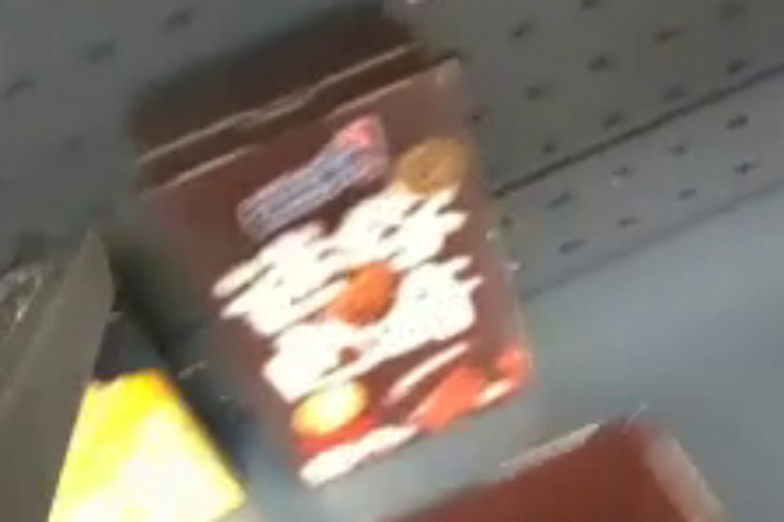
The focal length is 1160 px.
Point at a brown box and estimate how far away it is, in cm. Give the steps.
Location: (306, 152)
Edges: (208, 301), (481, 175)
Apparent span = √((481 - 208)² + (301 - 175)²) = 301 px
Real span ≈ 9.0 cm
Distance from the camera = focal length × real span / apparent span = 1160 × 9.0 / 301 = 34.7 cm
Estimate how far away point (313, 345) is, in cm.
36.9
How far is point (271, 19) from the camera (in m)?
0.345
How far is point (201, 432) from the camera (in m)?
0.404
